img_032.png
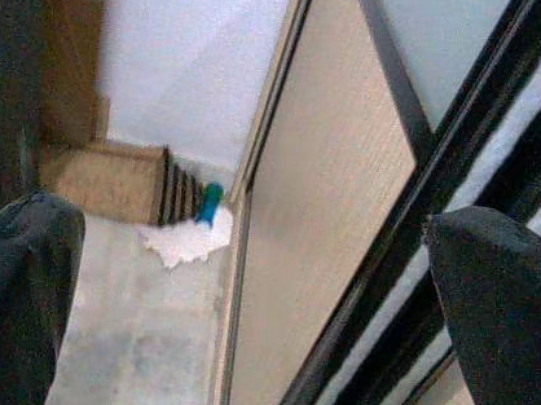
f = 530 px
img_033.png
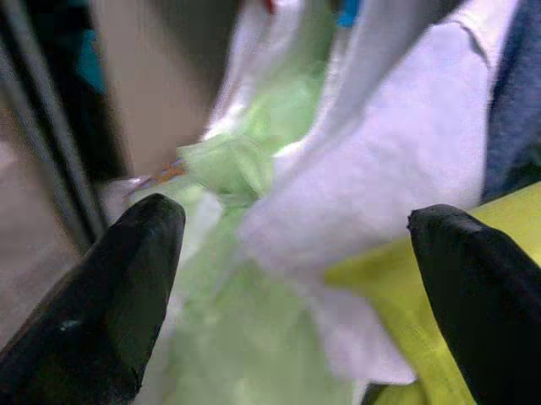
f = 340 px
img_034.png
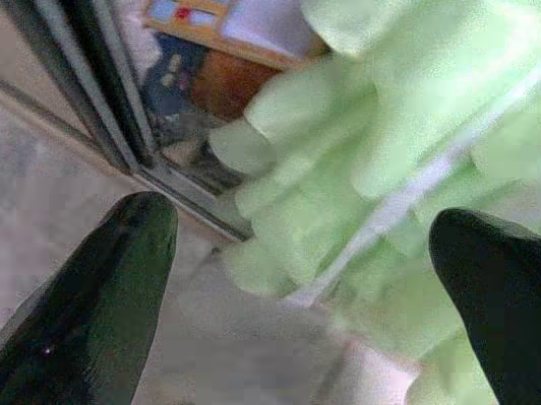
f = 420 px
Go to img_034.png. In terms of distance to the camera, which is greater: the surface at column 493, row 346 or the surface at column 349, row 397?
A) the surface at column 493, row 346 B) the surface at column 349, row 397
B
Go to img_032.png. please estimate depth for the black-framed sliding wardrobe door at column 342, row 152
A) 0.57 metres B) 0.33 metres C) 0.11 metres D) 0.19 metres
A
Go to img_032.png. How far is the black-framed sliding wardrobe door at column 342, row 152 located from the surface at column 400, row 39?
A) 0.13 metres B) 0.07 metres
A
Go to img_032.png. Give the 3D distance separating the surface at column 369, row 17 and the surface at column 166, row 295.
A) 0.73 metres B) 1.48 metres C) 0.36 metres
A
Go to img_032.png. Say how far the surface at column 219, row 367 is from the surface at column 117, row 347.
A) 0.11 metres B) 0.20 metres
B
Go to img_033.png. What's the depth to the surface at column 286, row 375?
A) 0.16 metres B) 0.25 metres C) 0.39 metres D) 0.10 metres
B
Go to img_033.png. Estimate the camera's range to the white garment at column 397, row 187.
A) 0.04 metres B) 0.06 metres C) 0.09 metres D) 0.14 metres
D
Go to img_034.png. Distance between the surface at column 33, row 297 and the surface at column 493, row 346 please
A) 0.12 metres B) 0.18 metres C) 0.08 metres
C
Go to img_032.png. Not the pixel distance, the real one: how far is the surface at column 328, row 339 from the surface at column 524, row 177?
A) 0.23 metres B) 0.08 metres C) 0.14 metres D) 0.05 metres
A
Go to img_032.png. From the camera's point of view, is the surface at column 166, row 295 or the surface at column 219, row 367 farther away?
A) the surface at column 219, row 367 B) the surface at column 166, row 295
B
